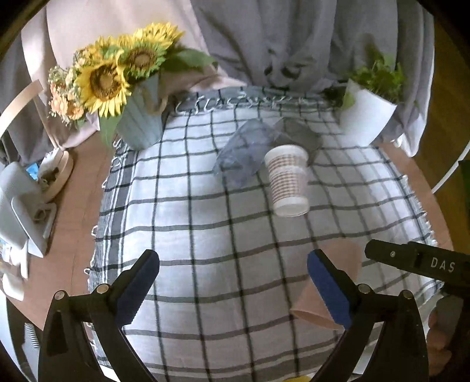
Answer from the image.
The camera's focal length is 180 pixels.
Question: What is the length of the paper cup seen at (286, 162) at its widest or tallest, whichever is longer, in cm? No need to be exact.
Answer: approximately 11 cm

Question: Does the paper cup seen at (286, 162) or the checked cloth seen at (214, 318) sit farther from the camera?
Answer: the paper cup

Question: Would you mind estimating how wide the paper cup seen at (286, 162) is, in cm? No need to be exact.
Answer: approximately 6 cm

